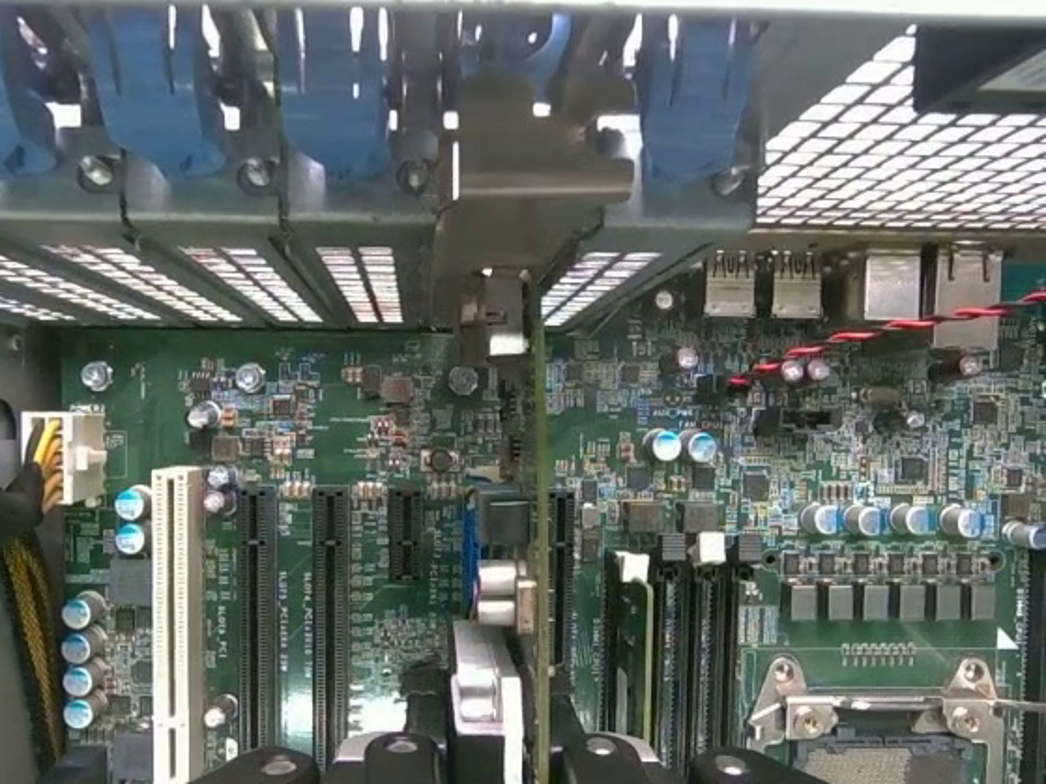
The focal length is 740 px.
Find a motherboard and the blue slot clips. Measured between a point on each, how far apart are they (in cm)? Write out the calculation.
Motherboard: at (337, 554), depth ≈ 20.4 cm
Blue slot clips: at (324, 85), depth ≈ 8.0 cm
Offset across the image ≈ 7.1 cm
Depth offset = 20.4 − 8.0 = 12.4 cm
Straight-line distance = √(offset across the image² + depth offset²) = √(7.1² + 12.4²) = 14.3 cm
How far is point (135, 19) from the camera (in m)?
0.076
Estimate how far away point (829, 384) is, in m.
0.207
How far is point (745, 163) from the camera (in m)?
0.095
